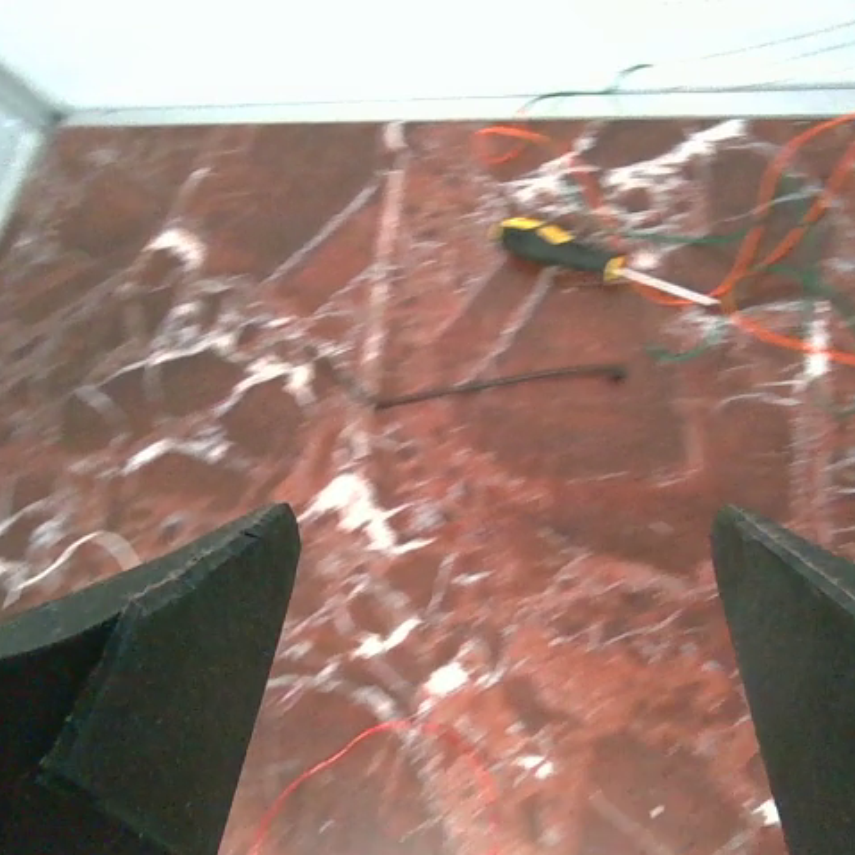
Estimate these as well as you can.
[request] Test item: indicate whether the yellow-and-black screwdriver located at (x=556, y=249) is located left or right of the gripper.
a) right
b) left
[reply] a
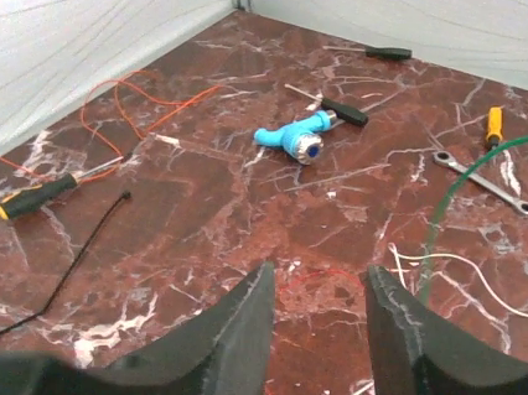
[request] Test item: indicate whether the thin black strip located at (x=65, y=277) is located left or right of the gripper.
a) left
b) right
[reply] a
